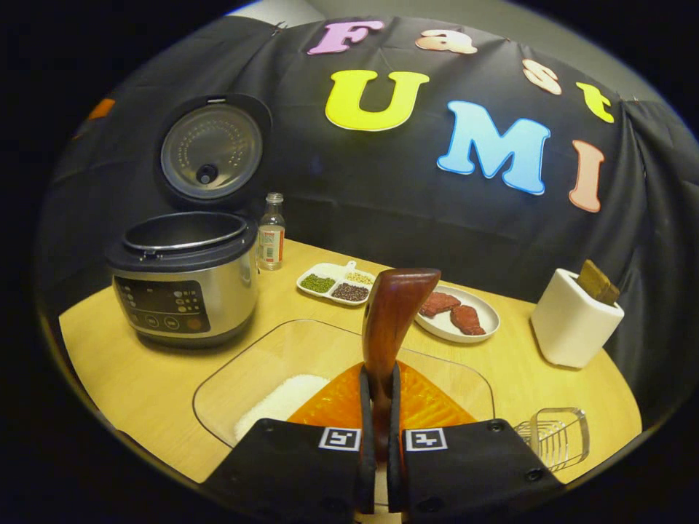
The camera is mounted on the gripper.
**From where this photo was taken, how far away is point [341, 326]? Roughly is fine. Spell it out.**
thirty-nine centimetres

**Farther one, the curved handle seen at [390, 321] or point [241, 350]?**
point [241, 350]

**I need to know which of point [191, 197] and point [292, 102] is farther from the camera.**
point [292, 102]

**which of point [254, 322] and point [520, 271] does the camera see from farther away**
point [520, 271]

